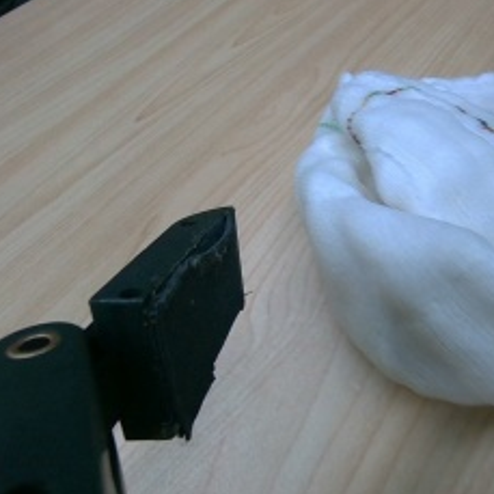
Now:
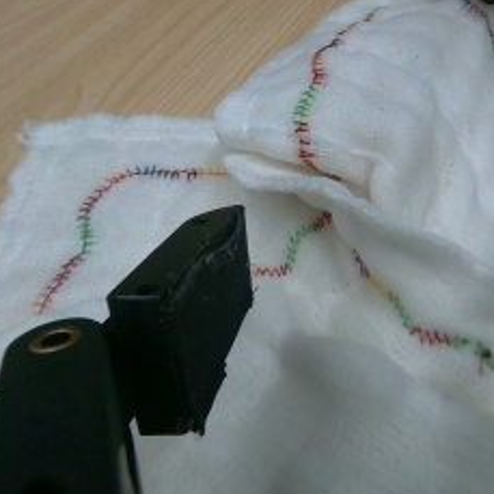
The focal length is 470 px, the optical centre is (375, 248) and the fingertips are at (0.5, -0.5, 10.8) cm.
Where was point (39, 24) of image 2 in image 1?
[284, 30]
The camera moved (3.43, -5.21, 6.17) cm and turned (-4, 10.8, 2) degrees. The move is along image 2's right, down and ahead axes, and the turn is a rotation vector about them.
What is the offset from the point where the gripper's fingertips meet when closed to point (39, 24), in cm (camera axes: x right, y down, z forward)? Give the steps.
In image 1: (284, 30)
Lens distortion: small
With the camera's turn undone = (284, 30) rotated by (4, -10.8, -2) degrees = (173, -21)
Shift in x = 173 - 39 = 134 px
Pixels from centre = 173 - 375 = -202 px
Depth = (focal length * move right - pixels from centre * move ahead) / shift = (470 * 3.43 - (-202) * 6.17) / 134 = (1612.1 - (-1246.34)) / 134 = 2858.44 / 134 = 21.3 cm
Right of the camera ~ -15.4 cm
Down from the camera ~ -10.3 cm
From the fingertips = (right, down, depth) - fingertips = (-15.4, -10.3, 21.3) - (0.5, -0.5, 10.8) = (-15.9, -9.8, 10.5) cm
Between the fingers? no
